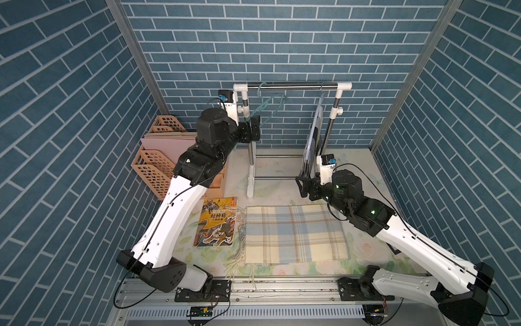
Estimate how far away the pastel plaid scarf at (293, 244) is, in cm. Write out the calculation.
True size ≈ 45.7 cm
Edges: (239, 246), (347, 242)
Apparent size = √((347 − 239)² + (246 − 242)²) = 108 px
Focal length ≈ 200 px
Depth = focal length × true size / apparent size = 200 × 45.7 / 108 = 84.6 cm
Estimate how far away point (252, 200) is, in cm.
100.6
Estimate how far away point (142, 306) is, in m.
0.721
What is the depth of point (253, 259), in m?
0.819
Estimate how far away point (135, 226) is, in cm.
83.3
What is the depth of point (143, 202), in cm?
89.2
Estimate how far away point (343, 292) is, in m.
0.748
